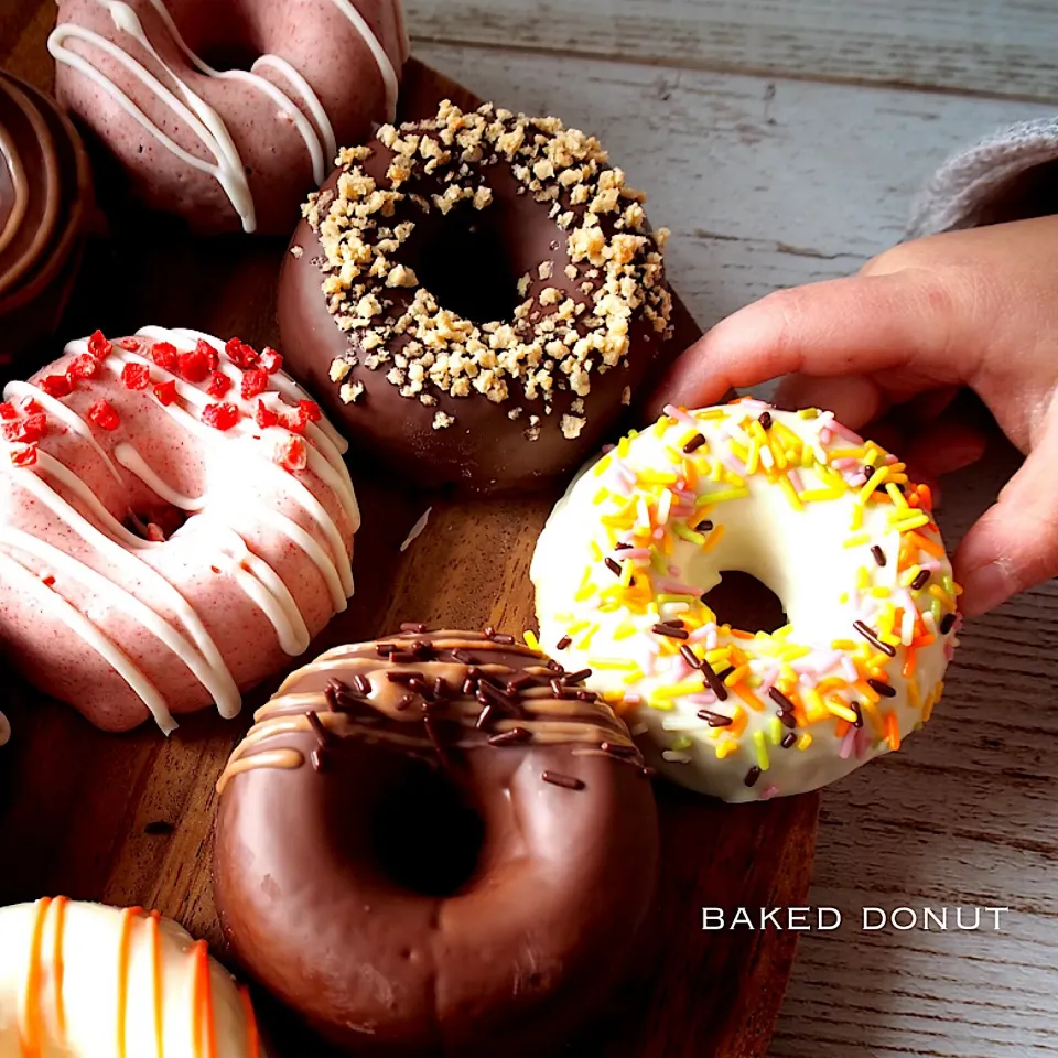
In this image, which is closer: the chocolate glazed donut near (476, 299) or the surface at (84, 561)? Tell me briefly.

The surface at (84, 561), it seems.

Which lies at the greater depth: the surface at (55, 433) or the surface at (459, 45)? Tell me briefly.

The surface at (459, 45) is the more distant one.

I want to know how far the surface at (1016, 733) is from the camera. Tell me briefly.

Approximately 38.3cm.

